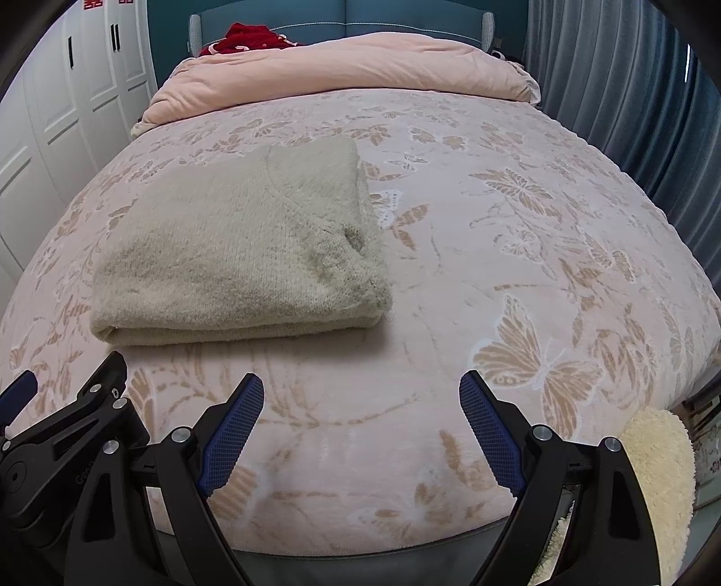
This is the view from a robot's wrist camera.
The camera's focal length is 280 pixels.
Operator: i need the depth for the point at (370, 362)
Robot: Estimated at 7 in.
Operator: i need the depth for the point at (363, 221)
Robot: Estimated at 8 in.
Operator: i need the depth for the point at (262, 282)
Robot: Estimated at 6 in.
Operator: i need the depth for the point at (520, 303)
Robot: Estimated at 9 in.
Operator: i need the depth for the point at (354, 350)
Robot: Estimated at 8 in.
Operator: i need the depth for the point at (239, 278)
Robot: Estimated at 6 in.
